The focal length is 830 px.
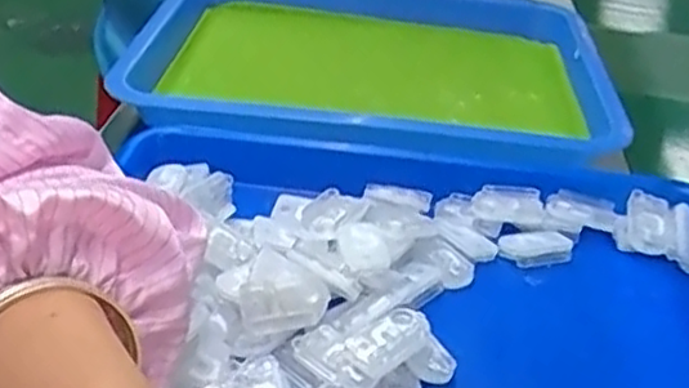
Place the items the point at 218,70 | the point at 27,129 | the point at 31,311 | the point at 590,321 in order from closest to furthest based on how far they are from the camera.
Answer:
the point at 31,311, the point at 27,129, the point at 590,321, the point at 218,70

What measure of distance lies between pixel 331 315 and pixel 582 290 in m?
0.138

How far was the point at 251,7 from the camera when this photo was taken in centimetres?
71.4

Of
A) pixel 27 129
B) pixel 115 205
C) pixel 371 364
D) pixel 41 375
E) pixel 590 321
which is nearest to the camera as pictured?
pixel 41 375

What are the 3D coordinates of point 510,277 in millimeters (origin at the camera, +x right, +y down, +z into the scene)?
(84, 42, 420)

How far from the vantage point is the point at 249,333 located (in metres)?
0.347

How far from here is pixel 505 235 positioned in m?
0.445

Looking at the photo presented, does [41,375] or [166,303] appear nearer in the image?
[41,375]

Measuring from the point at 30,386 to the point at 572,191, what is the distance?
329mm

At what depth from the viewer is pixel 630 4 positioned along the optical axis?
6.289 ft

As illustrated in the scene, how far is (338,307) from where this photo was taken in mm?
375

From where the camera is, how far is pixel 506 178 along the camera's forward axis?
0.466 m

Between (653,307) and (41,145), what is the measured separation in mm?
293

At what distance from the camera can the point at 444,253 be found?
42.0cm

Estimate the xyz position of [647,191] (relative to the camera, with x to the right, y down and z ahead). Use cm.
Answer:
(16.7, -0.1, 45.9)

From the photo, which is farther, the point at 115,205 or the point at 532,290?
the point at 532,290

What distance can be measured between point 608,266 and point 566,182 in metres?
0.055

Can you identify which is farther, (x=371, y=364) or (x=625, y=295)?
(x=625, y=295)

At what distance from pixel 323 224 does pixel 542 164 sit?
0.147 metres

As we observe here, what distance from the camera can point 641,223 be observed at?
1.469ft

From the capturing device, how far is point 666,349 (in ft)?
1.271

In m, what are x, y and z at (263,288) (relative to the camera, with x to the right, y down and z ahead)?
(-0.034, 0.039, 0.349)

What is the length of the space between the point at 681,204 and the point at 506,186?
94 millimetres
